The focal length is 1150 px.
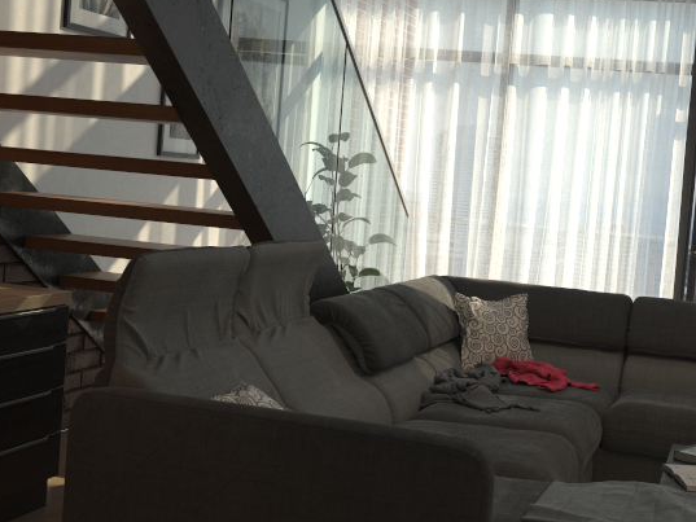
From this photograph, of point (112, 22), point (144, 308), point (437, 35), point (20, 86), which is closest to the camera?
point (144, 308)

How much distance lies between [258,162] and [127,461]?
1.34 meters

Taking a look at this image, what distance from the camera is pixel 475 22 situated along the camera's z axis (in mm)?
7093

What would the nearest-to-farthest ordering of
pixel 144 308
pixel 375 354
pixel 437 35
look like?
1. pixel 144 308
2. pixel 375 354
3. pixel 437 35

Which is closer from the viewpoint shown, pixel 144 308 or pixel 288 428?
pixel 288 428

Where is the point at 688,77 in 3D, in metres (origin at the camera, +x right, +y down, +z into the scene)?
(2.00, -1.08, 6.59)

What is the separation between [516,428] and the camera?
13.0 feet

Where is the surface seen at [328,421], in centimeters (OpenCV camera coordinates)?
(-4, 37, 269)

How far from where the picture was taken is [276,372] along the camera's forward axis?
11.8 ft

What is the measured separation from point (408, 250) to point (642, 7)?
2.05 meters

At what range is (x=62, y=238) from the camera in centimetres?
471

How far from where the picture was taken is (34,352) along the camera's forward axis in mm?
3857

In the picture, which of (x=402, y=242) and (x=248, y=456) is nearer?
(x=248, y=456)

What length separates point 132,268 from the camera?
2.94 m

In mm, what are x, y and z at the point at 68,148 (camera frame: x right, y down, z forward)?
(-1169, -475, 4980)

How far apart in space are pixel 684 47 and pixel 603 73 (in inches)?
19.7

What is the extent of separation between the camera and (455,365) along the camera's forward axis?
4.95 metres

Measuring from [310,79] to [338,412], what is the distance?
52.7 inches

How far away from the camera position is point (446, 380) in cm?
454

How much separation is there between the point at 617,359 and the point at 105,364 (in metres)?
2.85

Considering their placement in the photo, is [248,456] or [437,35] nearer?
[248,456]

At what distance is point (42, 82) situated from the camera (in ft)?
15.6

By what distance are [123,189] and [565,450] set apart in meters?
2.61
